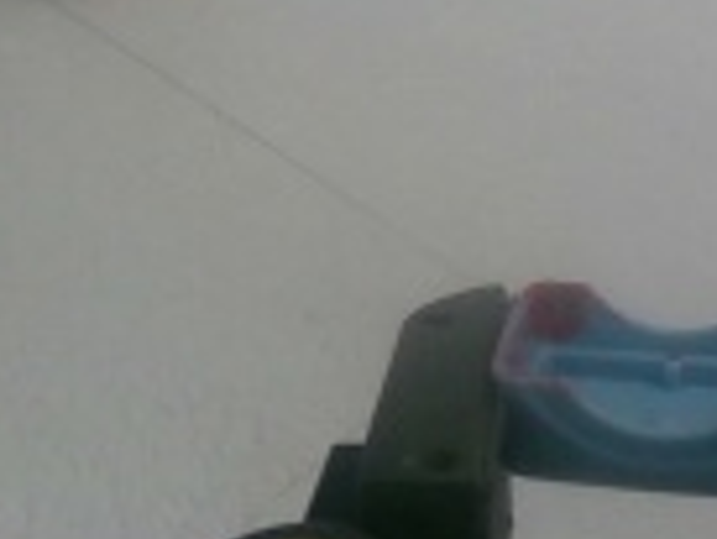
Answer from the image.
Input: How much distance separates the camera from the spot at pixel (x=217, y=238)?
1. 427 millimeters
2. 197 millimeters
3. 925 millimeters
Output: 2
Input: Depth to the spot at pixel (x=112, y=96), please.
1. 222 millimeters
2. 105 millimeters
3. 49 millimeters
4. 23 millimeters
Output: 1
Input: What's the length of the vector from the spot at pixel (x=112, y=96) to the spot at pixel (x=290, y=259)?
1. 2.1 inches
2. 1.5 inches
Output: 1
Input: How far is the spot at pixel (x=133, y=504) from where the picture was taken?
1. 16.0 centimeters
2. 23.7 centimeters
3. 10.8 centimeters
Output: 1
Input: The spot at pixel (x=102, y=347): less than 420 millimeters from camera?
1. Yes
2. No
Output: 1
